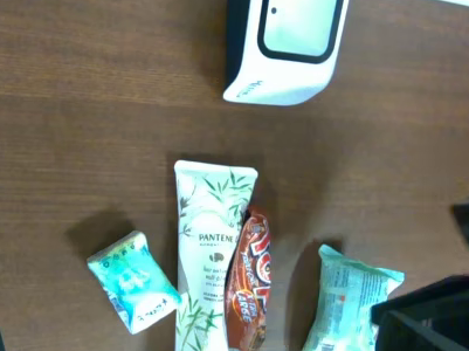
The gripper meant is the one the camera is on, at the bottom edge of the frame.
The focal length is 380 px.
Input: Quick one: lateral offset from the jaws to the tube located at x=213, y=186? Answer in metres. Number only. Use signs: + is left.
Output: -0.018
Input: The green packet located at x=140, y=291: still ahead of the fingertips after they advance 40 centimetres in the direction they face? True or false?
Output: False.
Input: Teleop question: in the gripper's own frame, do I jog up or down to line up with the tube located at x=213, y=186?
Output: down
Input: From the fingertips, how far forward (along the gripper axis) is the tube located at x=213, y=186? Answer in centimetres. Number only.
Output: 24.0
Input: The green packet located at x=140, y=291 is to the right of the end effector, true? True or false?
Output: False.
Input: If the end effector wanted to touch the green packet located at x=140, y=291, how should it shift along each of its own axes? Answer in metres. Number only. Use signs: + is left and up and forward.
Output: (0.042, -0.131, 0.175)
